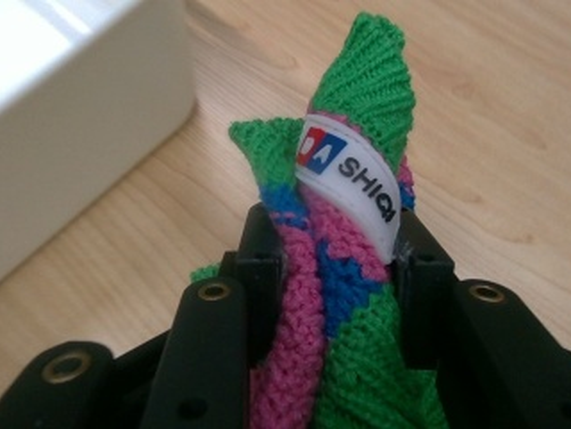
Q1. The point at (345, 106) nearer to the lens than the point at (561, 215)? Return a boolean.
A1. true

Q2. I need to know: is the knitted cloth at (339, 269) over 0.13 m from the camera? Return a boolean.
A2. false

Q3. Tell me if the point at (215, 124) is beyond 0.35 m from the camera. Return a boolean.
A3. false

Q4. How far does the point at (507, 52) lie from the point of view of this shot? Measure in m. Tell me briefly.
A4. I'd estimate 0.25 m.

